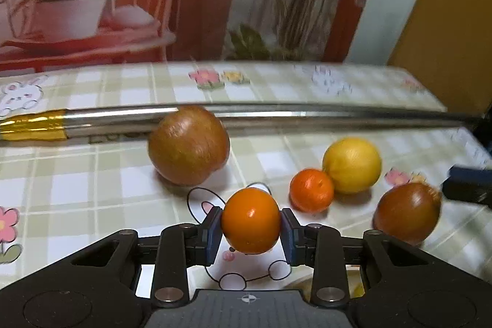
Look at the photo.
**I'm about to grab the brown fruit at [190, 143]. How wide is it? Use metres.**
0.063

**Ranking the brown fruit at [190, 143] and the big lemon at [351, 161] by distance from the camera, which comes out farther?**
big lemon

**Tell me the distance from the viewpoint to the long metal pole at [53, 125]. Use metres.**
0.213

